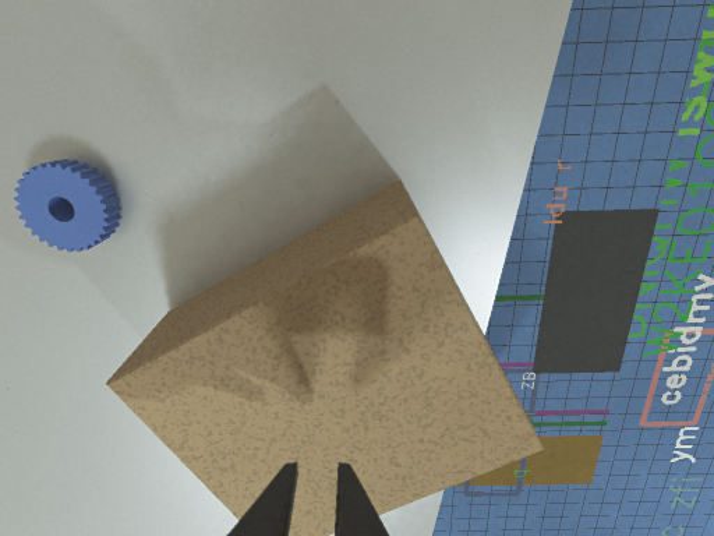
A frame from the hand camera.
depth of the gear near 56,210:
158 millimeters.
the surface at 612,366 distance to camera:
194 millimeters.
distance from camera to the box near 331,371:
132 millimeters.
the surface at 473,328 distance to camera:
126 millimeters.
